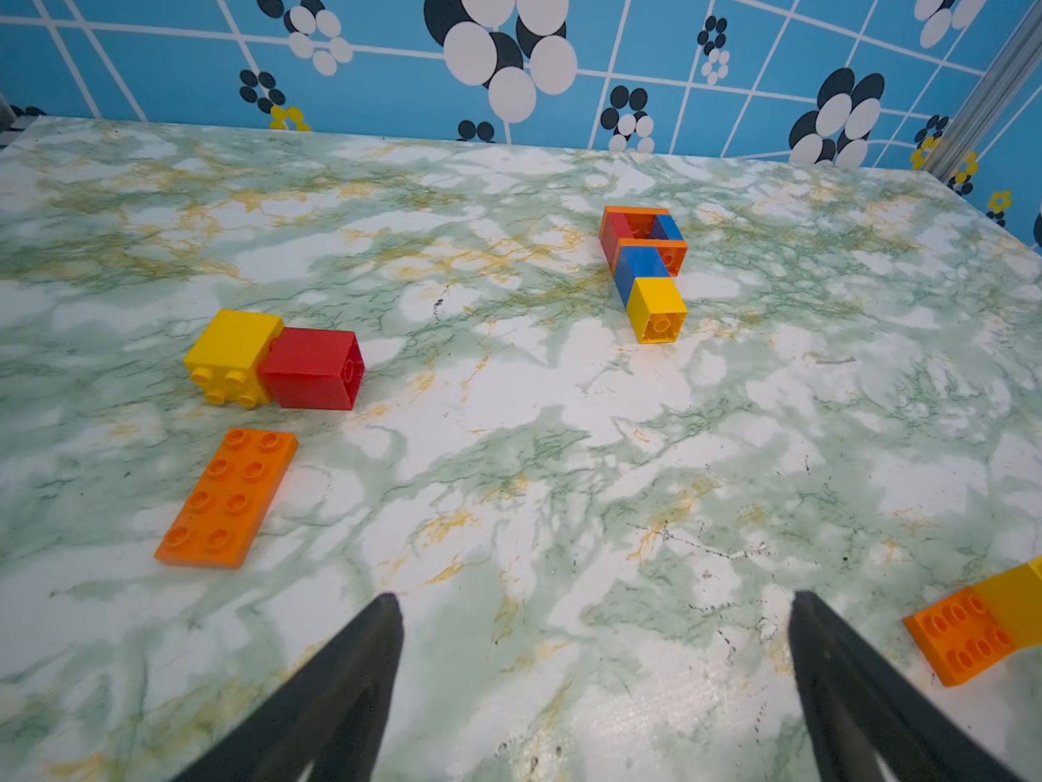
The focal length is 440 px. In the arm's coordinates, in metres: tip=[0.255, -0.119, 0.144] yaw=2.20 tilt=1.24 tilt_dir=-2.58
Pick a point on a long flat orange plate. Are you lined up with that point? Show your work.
Long flat orange plate: pixel (228, 498)
Spot straight below the gripper: (527, 714)
Offset right in the picture ≈ -0.153 m
Offset up in the picture ≈ 0.074 m
Picture right, in the arm's axes = (cos(yaw), sin(yaw)) = (cos(2.20), sin(2.20)) = (-0.589, 0.808)
Picture up, in the arm's axes = (-sin(yaw), cos(yaw)) = (-0.808, -0.589)
Move = offset right · picture right + offset up · picture up = -0.153 · (-0.589, 0.808) + 0.074 · (-0.808, -0.589) = (0.030, -0.167) m
Goal = tip + move = (0.255, -0.119) + (0.030, -0.167) = (0.285, -0.286) m
Length of the move = √(0.030² + (-0.167)²) = 0.170 m
Lined up (within 0.02 m)? 0.170 ≥ 0.02, so no
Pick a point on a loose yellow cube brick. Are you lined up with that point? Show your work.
Loose yellow cube brick: pixel (234, 353)
Spot straight below the gripper: (527, 714)
Offset right in the picture ≈ -0.178 m
Offset up in the picture ≈ 0.143 m
Picture right, in the arm's axes = (cos(yaw), sin(yaw)) = (cos(2.20), sin(2.20)) = (-0.589, 0.808)
Picture up, in the arm's axes = (-sin(yaw), cos(yaw)) = (-0.808, -0.589)
Move = offset right · picture right + offset up · picture up = -0.178 · (-0.589, 0.808) + 0.143 · (-0.808, -0.589) = (-0.011, -0.228) m
Goal = tip + move = (0.255, -0.119) + (-0.011, -0.228) = (0.244, -0.347) m
Length of the move = √((-0.011)² + (-0.228)²) = 0.228 m
Lined up (within 0.02 m)? 0.228 ≥ 0.02, so no
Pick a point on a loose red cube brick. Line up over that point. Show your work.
Loose red cube brick: pixel (312, 369)
Spot straight below the gripper: (527, 714)
Offset right in the picture ≈ -0.136 m
Offset up in the picture ≈ 0.139 m
Picture right, in the arm's axes = (cos(yaw), sin(yaw)) = (cos(2.20), sin(2.20)) = (-0.589, 0.808)
Picture up, in the arm's axes = (-sin(yaw), cos(yaw)) = (-0.808, -0.589)
Move = offset right · picture right + offset up · picture up = -0.136 · (-0.589, 0.808) + 0.139 · (-0.808, -0.589) = (-0.032, -0.192) m
Goal = tip + move = (0.255, -0.119) + (-0.032, -0.192) = (0.223, -0.311) m
Length of the move = √((-0.032)² + (-0.192)²) = 0.195 m
Lined up before moving (within 0.02 m)? 0.195 ≥ 0.02, so no
